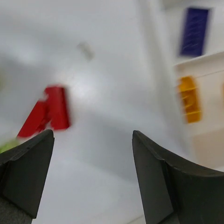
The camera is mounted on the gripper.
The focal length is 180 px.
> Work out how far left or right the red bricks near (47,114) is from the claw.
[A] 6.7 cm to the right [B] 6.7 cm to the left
B
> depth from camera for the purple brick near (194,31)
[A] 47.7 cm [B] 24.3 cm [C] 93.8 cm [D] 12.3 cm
B
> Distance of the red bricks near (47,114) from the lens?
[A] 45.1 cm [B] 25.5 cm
B
